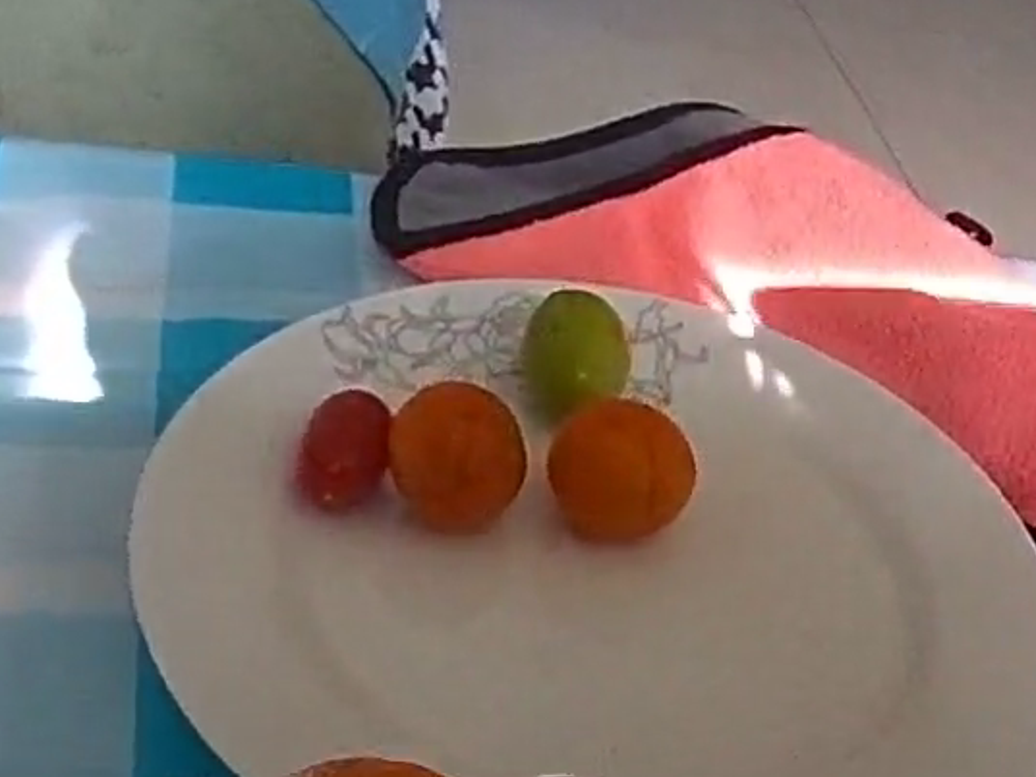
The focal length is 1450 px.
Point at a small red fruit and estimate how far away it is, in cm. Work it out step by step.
Location: (341, 445)
Opposite edges: (339, 513), (345, 392)
Apparent span = √((345 − 339)² + (513 − 392)²) = 121 px
Physical span ≈ 2.8 cm
Depth = focal length × physical span / apparent span = 1450 × 2.8 / 121 = 33.6 cm
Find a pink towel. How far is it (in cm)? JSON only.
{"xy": [926, 335], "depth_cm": 37.2}
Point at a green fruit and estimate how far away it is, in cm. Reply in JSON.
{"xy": [576, 350], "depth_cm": 34.6}
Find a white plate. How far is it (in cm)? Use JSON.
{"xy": [770, 681], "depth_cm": 29.5}
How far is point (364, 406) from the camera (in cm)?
32.6
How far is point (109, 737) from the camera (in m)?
0.28
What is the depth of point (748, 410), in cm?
36.3
